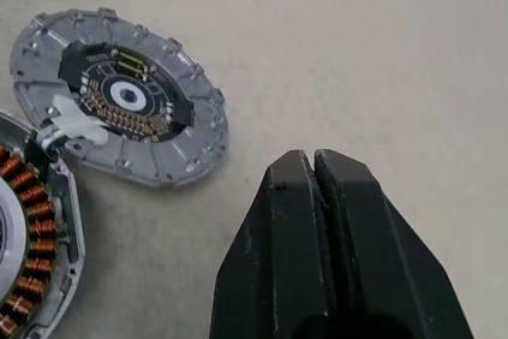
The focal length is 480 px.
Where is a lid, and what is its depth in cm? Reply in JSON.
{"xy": [113, 93], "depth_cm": 19.0}
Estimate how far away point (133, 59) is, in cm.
20.5
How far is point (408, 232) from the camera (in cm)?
7.0
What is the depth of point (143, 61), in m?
0.208
